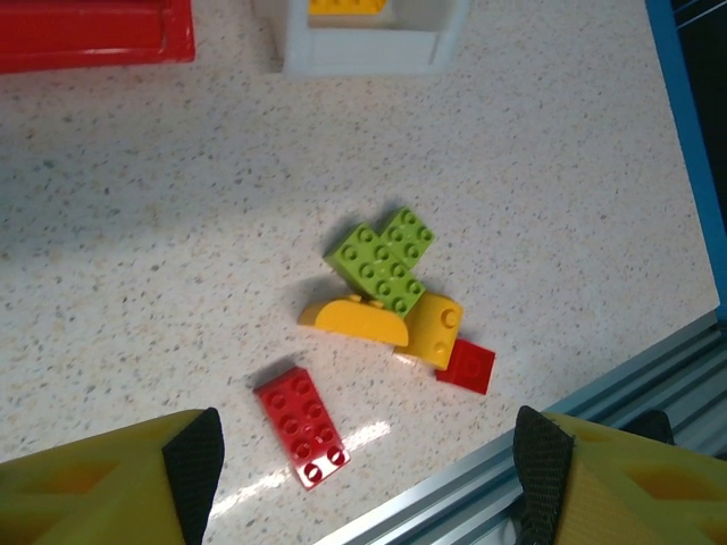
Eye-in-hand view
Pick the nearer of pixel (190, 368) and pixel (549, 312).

pixel (190, 368)

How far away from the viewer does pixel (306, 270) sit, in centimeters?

28.5

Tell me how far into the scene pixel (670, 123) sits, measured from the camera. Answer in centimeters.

48.0

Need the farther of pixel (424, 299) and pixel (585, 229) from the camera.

pixel (585, 229)

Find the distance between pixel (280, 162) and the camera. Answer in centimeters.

28.4

